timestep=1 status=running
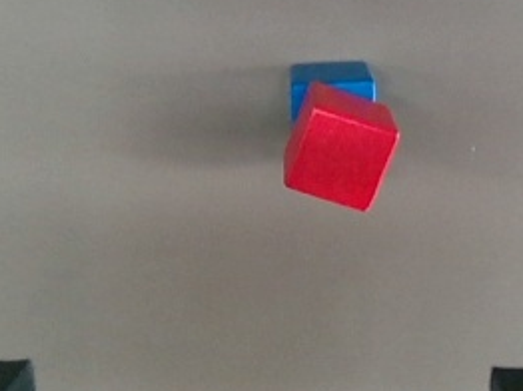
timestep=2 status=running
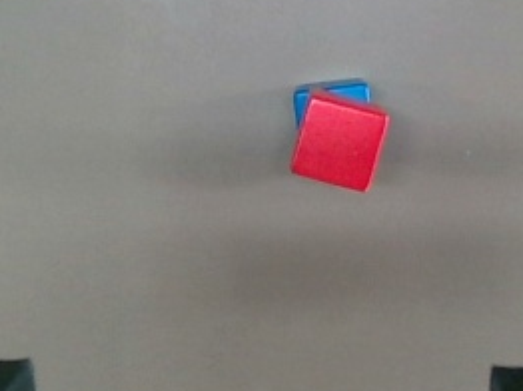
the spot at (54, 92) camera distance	56.3 cm
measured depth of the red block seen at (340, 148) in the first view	40.5 cm
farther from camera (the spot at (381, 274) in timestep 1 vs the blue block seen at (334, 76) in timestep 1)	The spot at (381, 274) in timestep 1
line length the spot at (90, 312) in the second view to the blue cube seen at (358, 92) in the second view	26.5 cm
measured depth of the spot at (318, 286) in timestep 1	55.2 cm
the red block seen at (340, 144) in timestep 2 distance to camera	46.0 cm
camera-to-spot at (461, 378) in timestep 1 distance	58.1 cm
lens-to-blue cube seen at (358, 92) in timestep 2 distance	49.8 cm
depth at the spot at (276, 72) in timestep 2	54.9 cm
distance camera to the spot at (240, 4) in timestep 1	47.2 cm
